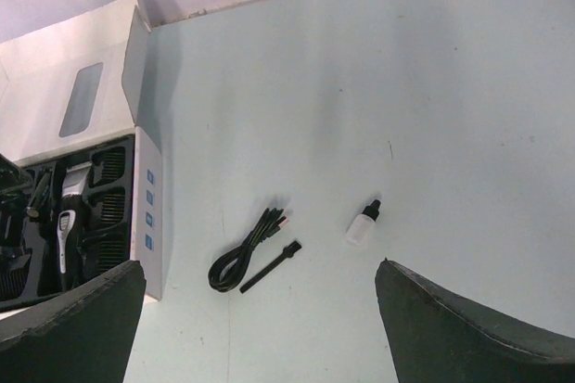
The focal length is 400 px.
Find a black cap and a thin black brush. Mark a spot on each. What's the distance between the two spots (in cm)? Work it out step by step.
Black cap: at (370, 211), depth ≈ 40.7 cm
Thin black brush: at (270, 266), depth ≈ 42.4 cm
Gap in the image plane ≈ 11.7 cm
Depth gap = 42.4 − 40.7 = 1.7 cm
Distance = √(gap in the image plane² + depth gap²) = √(11.7² + 1.7²) = 11.8 cm
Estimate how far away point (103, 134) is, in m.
0.50
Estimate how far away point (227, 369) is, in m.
0.39
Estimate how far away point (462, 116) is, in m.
0.44
